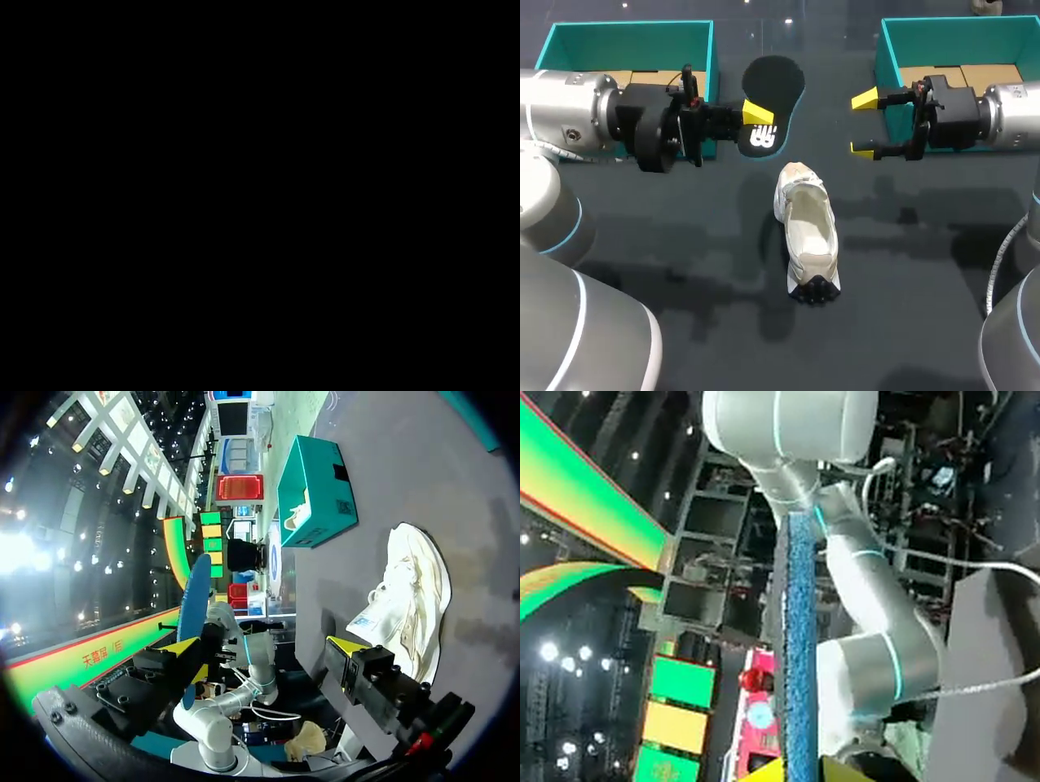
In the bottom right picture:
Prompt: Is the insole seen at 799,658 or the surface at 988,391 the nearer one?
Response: insole seen at 799,658

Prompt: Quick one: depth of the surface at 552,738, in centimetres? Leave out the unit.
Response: 491.8

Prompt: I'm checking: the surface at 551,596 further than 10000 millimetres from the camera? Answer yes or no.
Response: No.

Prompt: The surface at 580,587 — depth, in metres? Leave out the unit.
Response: 4.894

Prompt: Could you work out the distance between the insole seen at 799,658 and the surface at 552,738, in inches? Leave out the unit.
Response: 257.4

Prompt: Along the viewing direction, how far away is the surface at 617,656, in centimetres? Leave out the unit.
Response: 677.1

